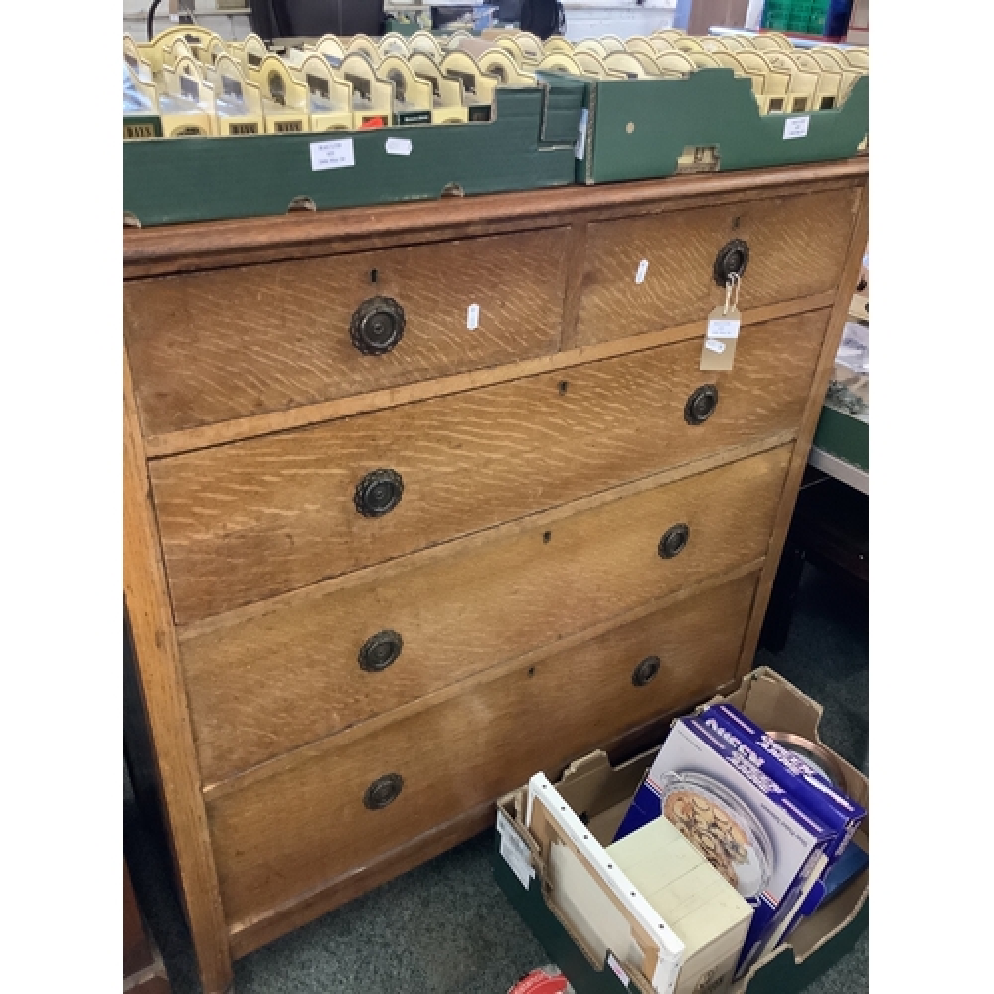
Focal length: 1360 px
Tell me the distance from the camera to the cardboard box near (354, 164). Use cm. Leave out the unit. 150
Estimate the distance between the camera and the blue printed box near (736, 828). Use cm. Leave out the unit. 201
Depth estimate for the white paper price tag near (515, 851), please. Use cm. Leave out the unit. 204
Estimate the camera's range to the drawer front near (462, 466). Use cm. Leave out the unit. 175
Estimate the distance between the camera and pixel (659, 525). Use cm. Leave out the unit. 205
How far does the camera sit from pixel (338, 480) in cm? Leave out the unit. 166
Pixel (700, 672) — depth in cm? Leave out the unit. 237
